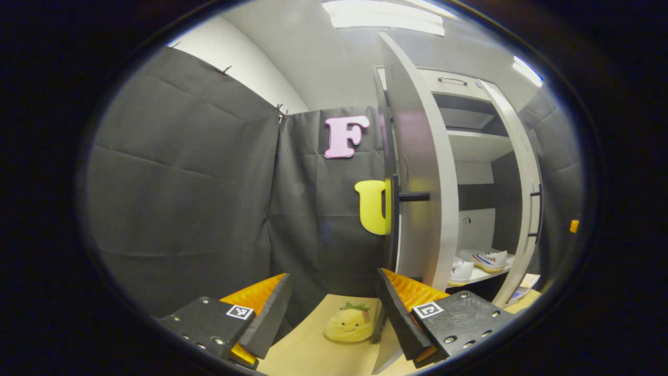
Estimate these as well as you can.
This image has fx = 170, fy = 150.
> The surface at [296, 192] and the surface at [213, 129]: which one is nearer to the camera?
The surface at [213, 129].
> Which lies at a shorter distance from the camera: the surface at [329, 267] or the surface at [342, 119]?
The surface at [329, 267].
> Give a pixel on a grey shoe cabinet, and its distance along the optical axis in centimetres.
[472, 149], 46 centimeters
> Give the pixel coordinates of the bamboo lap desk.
This image doesn't seem to have a bamboo lap desk in it.
